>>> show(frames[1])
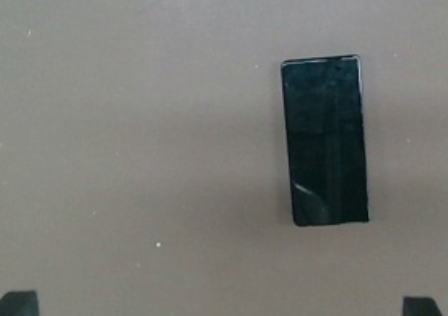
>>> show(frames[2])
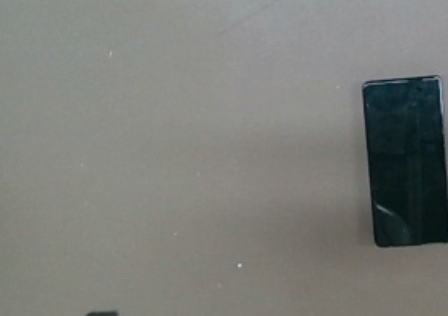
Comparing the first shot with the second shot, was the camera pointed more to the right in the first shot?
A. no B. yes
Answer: B
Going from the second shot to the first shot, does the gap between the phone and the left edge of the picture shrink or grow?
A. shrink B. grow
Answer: A
